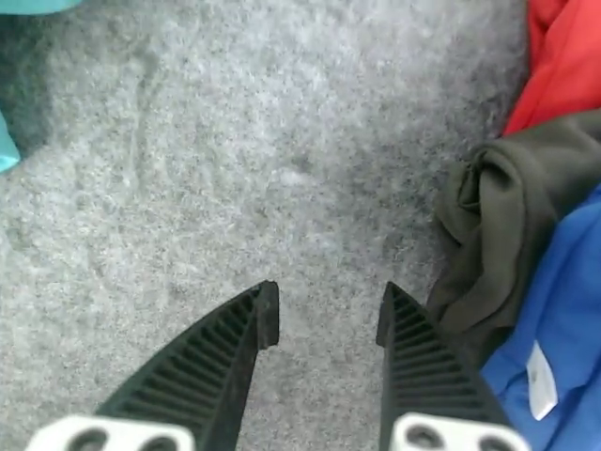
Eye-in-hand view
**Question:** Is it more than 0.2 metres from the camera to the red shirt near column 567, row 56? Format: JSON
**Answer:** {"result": false}

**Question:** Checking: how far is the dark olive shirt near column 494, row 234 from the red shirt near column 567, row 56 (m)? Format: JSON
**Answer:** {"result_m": 0.069}

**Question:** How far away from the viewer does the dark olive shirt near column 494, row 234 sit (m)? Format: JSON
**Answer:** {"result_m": 0.111}

